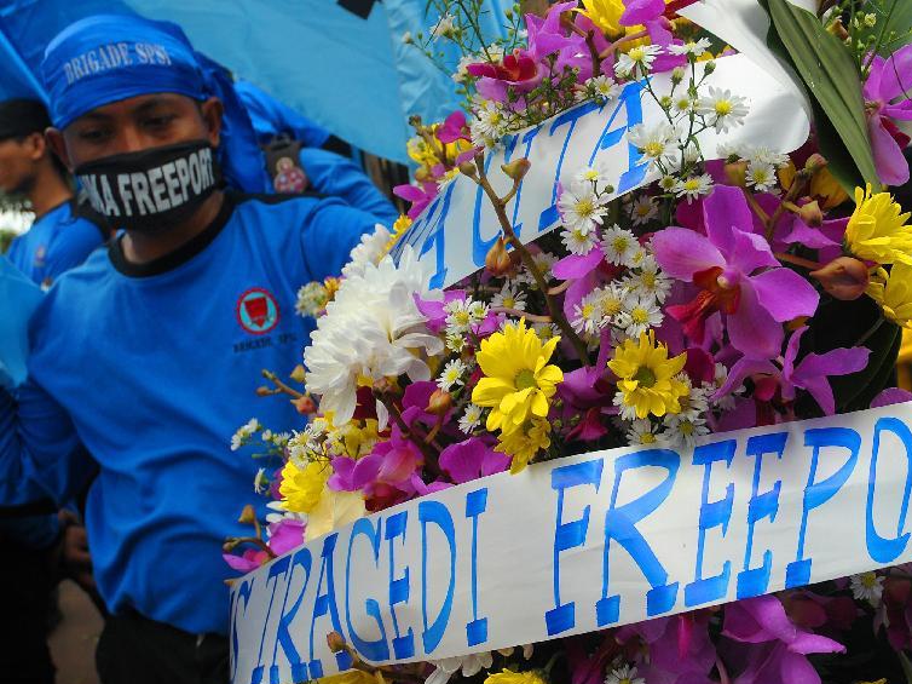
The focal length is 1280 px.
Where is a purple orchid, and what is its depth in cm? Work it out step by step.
Location: (733, 277)
Edge pixels: (686, 228), (781, 345)
Size in pixels = sqrt((781 - 686)^2 + (345 - 228)^2) = 151 px
Physical size ≈ 8.7 cm
Depth = focal length * physical size / size in pixels = 1280 * 8.7 / 151 = 73.7 cm
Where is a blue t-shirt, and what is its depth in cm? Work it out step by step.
Location: (174, 391)
Edge pixels: (102, 595), (250, 199)
Size in pixels = sqrt((250 - 102)^2 + (595 - 199)^2) = 423 px
Physical size ≈ 45.8 cm
Depth = focal length * physical size / size in pixels = 1280 * 45.8 / 423 = 138.6 cm
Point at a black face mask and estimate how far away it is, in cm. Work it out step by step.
Location: (151, 184)
Edge pixels: (88, 196), (218, 172)
Size in pixels = sqrt((218 - 88)^2 + (196 - 172)^2) = 132 px
Physical size ≈ 14.3 cm
Depth = focal length * physical size / size in pixels = 1280 * 14.3 / 132 = 138.7 cm
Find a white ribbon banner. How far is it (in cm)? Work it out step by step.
Location: (583, 149)
Edge pixels: (398, 243), (786, 84)
Size in pixels = sqrt((786 - 398)^2 + (243 - 84)^2) = 419 px
Physical size ≈ 26.8 cm
Depth = focal length * physical size / size in pixels = 1280 * 26.8 / 419 = 81.9 cm
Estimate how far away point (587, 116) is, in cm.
82.5
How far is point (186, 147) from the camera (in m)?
1.416
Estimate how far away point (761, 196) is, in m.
0.785
